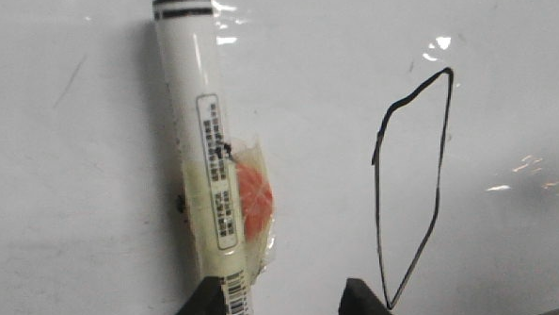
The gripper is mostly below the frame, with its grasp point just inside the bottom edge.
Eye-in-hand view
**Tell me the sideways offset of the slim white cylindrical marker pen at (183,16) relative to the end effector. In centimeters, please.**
left by 2.5 centimeters

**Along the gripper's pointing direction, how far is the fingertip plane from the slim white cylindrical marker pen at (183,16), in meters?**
0.028 meters

